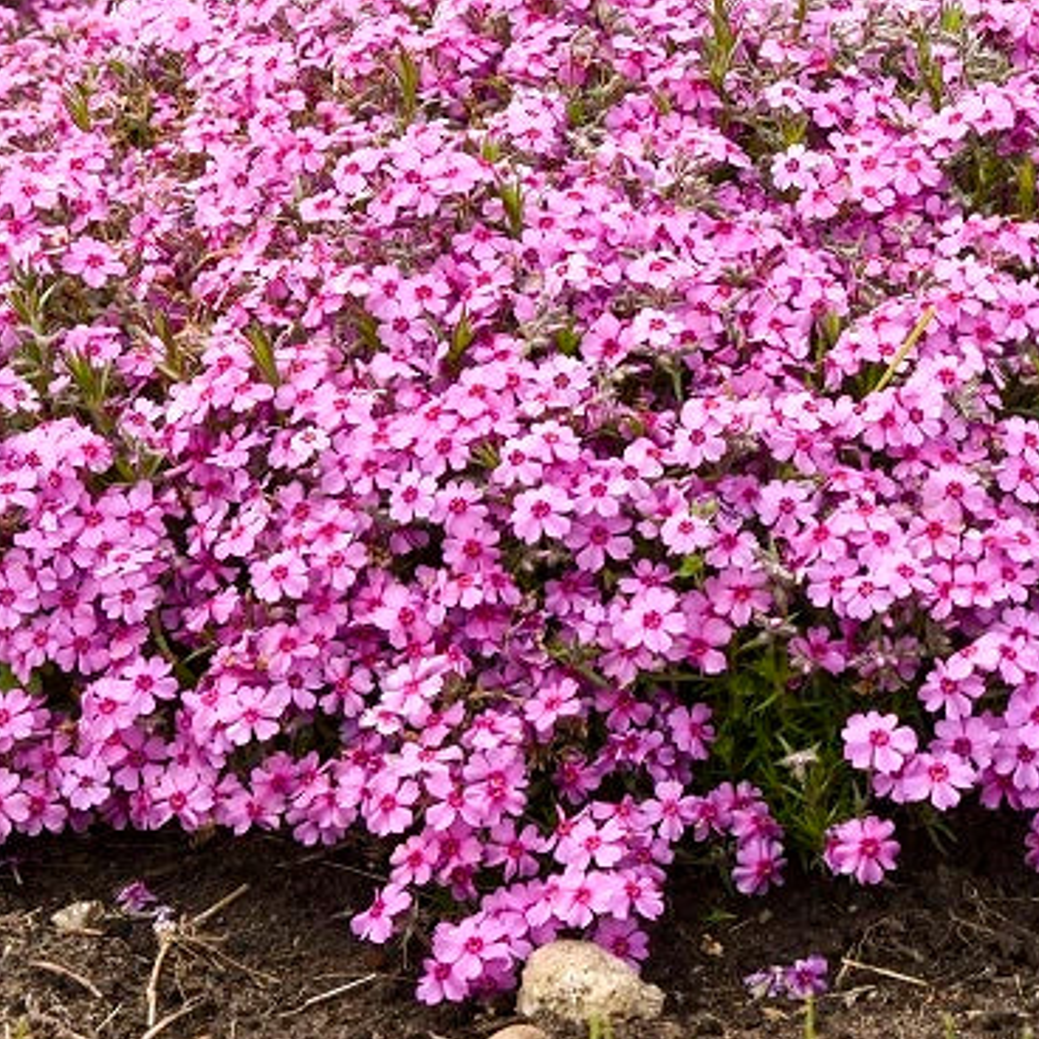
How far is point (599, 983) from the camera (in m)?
3.00
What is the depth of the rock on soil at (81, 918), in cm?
327.7
